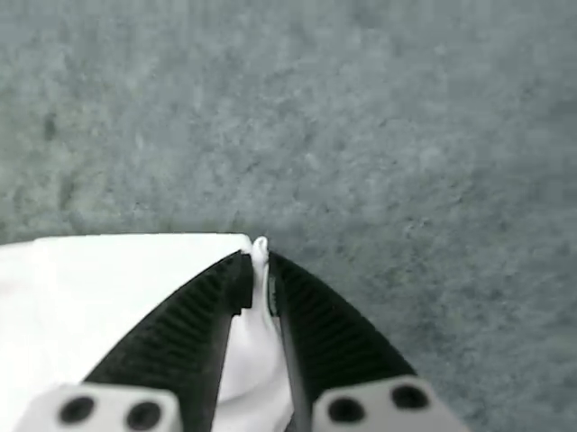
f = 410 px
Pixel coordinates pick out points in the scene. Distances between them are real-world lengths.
Between the point at column 325, row 338 and the point at column 293, row 220, how far is it?
About 4 cm

The point at column 293, row 220 — depth?
About 13 cm

When you look at this photo, can you tell me which of the two, the point at column 40, row 55 or the point at column 325, row 338, is positioned farther away from the camera that took it?
The point at column 40, row 55

For this photo, is the point at column 135, row 362 or the point at column 52, row 58 closer to the camera?
The point at column 135, row 362

At what distance from the camera does the point at column 81, row 262 appear?
About 13 cm

Guess how far the point at column 40, row 409 is from the lens.
About 7 cm

how far away is the point at column 135, row 362 from the point at column 81, row 262
About 5 cm

